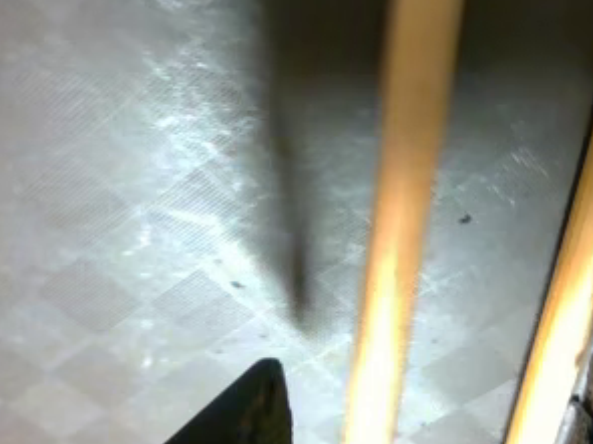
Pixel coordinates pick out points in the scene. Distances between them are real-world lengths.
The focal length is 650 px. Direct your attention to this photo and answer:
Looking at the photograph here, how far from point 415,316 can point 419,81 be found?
4.2cm

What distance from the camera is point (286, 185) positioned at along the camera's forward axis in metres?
0.097

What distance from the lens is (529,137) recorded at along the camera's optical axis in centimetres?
8.5

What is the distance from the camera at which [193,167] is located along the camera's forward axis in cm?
9.7

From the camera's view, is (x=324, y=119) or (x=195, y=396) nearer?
(x=324, y=119)

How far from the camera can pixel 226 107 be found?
0.091 meters

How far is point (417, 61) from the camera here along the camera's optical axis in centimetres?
8.1

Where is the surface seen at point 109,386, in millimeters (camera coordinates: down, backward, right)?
(29, -126, -32)

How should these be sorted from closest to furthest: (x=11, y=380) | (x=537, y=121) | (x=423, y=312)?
(x=537, y=121), (x=423, y=312), (x=11, y=380)

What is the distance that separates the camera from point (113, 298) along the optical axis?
0.114 metres

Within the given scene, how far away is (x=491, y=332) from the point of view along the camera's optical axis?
0.350ft

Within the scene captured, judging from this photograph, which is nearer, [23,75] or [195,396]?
[23,75]

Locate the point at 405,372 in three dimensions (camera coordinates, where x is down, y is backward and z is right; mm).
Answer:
(26, -114, 19)

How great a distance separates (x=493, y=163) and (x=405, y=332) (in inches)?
1.34

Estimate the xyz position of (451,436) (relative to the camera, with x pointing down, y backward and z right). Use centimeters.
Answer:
(4.0, -12.2, 2.9)

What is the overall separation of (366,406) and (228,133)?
0.056 meters

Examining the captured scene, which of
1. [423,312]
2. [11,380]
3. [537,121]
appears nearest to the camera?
[537,121]

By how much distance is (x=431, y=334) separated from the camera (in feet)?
0.356

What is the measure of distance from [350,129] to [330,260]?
0.90 inches

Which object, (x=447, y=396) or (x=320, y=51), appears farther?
(x=447, y=396)

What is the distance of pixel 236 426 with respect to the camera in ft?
0.250
